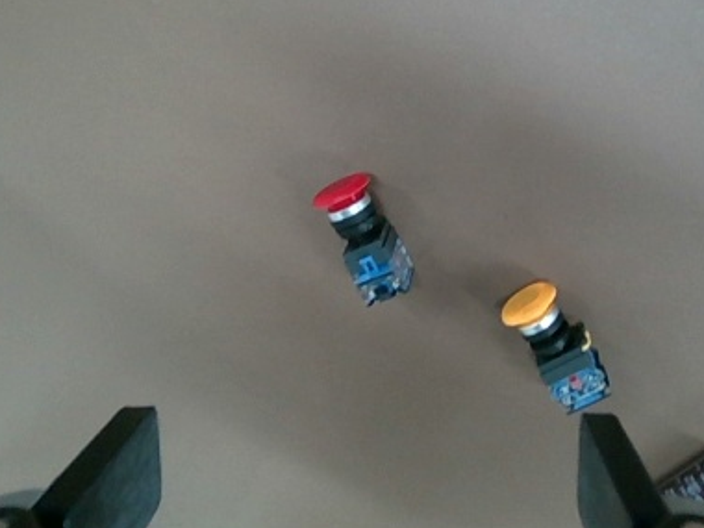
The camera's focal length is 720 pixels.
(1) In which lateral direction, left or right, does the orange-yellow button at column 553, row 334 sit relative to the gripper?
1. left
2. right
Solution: 2.
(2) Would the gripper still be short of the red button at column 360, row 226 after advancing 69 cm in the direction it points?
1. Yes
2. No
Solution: 2.
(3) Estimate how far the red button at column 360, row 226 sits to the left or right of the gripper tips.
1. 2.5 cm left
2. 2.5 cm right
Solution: 1.
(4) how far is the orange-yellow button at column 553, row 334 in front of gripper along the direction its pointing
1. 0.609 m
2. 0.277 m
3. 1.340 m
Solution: 2.
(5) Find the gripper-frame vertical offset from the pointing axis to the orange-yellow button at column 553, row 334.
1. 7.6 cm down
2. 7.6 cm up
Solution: 1.
